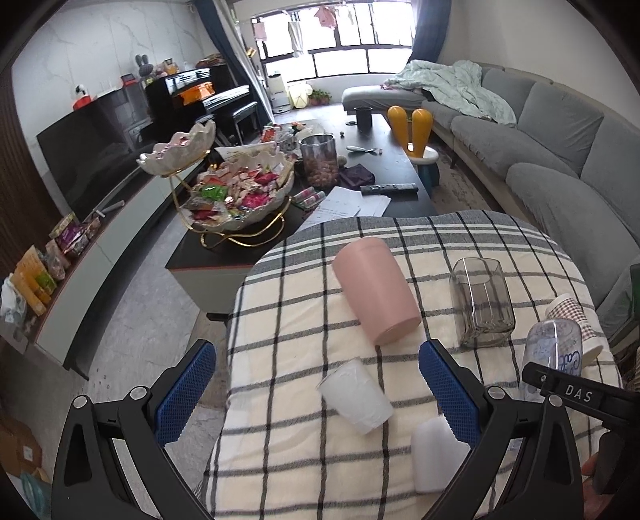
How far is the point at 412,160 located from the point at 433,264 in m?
0.996

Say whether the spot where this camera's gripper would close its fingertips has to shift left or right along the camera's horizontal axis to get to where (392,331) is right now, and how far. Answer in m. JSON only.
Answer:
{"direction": "right", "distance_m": 0.073}

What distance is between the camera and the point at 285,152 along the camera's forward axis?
2.743 feet

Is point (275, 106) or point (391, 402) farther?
point (275, 106)

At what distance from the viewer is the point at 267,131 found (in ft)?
2.972

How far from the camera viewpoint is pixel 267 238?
0.553 meters

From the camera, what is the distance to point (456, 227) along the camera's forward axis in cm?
36.2

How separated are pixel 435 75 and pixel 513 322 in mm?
2481

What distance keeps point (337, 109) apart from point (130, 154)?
294.2 centimetres

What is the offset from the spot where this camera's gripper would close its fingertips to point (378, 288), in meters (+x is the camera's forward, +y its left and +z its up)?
(0.112, -0.061, 0.018)

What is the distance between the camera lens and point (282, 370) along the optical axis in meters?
0.258

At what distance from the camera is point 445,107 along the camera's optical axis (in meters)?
1.320

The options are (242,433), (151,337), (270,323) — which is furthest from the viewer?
(151,337)

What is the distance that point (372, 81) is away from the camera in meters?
3.313

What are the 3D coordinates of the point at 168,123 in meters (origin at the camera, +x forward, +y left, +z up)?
(1.607, 1.332, 1.326)

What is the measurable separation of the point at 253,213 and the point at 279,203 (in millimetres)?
64

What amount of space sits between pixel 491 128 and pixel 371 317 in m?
1.446

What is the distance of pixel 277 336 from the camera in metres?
0.288

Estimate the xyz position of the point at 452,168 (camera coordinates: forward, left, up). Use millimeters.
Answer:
(1456, -967, 742)

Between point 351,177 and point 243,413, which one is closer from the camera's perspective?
point 243,413

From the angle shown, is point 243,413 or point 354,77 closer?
point 243,413

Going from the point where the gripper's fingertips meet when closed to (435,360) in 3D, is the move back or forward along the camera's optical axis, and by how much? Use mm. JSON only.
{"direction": "back", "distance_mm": 40}

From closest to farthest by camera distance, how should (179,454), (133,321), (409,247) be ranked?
(409,247) → (179,454) → (133,321)

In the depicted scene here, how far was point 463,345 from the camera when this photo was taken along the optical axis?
0.240 m

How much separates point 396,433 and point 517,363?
0.168 metres

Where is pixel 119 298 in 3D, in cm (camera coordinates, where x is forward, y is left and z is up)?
(111.1, 118.1, -15.7)

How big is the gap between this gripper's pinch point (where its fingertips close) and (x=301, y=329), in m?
0.165
